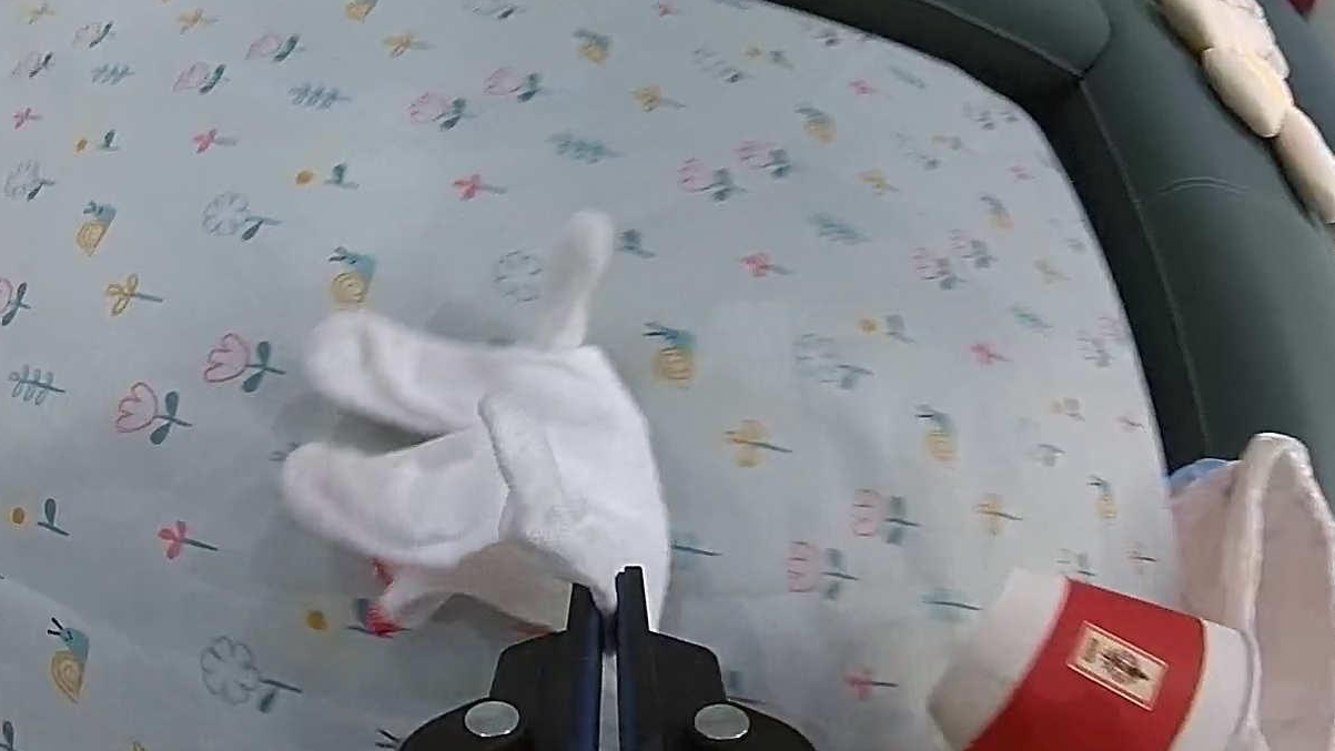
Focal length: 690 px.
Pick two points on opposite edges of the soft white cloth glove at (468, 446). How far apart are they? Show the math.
True span ~ 9.2 cm
Edges: (283, 482), (640, 413)
Span in the image = sqrt((640 - 283)**2 + (482 - 413)**2) = 364 px
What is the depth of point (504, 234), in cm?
20.5
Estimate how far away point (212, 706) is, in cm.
13.8
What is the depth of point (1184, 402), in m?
0.525
